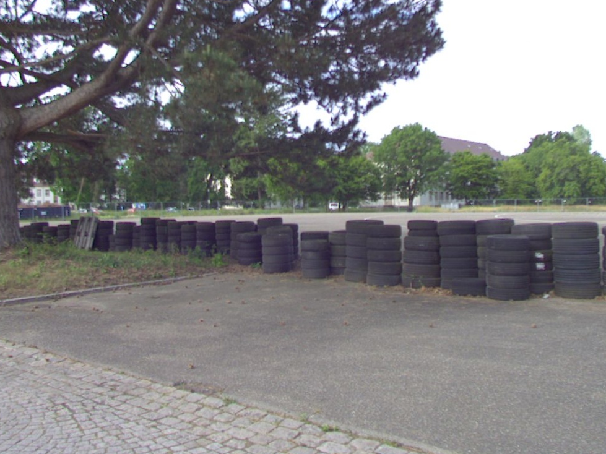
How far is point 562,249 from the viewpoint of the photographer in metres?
9.48

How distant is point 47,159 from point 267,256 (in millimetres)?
9523

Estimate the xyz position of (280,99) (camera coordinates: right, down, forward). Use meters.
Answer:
(-0.35, -1.92, 9.43)

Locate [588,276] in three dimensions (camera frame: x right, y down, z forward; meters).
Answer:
(4.14, 0.69, 9.16)

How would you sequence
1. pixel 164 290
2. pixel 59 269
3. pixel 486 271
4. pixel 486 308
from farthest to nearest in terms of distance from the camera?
pixel 59 269
pixel 164 290
pixel 486 271
pixel 486 308

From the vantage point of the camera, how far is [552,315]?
8.15 metres

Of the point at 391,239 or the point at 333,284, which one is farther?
the point at 333,284

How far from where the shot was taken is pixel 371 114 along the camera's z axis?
1436 cm

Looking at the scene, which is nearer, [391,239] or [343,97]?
[391,239]

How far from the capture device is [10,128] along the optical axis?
1302 centimetres

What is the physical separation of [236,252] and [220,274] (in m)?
2.90

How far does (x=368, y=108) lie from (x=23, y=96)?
816 cm

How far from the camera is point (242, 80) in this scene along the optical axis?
8068 millimetres

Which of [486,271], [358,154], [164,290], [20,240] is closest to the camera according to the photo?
[486,271]

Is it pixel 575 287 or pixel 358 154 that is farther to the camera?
pixel 358 154

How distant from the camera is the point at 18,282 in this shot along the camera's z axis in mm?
10545

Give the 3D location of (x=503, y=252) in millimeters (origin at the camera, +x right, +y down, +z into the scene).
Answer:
(2940, 354, 9199)

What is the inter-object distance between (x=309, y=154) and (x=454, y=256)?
5.55 metres

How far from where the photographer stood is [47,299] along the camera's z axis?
1008 cm

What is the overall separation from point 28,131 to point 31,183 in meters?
6.59

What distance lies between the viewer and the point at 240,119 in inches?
371

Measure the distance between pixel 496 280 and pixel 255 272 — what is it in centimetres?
618

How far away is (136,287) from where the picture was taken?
450 inches
